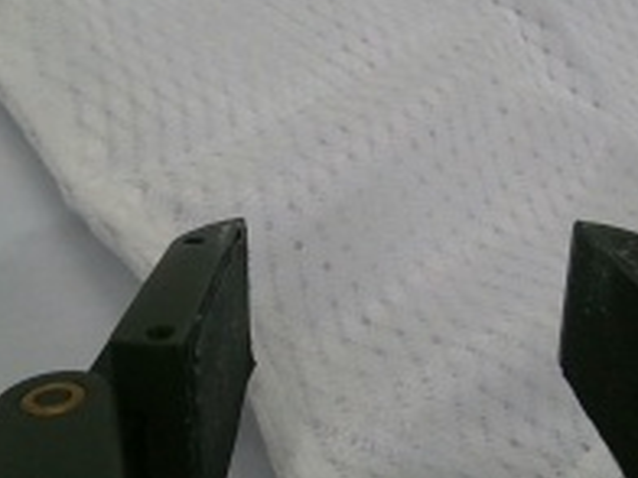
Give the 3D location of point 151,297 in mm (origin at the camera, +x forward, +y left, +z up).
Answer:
(83, 20, -7)

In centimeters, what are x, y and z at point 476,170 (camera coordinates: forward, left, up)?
(16.9, -3.8, 1.6)

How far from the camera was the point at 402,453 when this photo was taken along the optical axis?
0.13 metres

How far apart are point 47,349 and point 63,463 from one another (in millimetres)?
68

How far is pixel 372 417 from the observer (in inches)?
5.28

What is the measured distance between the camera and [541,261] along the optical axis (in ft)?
0.54

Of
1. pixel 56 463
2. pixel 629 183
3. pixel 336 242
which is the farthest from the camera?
pixel 629 183

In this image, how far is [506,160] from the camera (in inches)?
6.82

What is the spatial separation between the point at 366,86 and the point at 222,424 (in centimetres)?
10.6

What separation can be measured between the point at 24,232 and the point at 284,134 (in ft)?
0.19

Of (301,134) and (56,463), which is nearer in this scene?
(56,463)

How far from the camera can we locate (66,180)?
0.451 ft

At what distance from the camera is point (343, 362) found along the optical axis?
138 mm

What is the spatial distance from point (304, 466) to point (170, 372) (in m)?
0.06

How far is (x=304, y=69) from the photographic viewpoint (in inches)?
6.59

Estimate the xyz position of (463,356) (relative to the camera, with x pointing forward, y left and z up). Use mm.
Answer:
(146, -30, -25)

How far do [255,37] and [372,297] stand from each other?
68 mm

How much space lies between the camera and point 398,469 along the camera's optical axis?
0.427ft

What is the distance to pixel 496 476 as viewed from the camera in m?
0.14

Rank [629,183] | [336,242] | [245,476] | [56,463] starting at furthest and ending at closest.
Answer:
[629,183] → [336,242] → [245,476] → [56,463]

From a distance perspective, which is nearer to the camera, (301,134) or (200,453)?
(200,453)

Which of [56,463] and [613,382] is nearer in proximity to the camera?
[56,463]

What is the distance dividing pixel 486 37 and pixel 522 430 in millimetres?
105
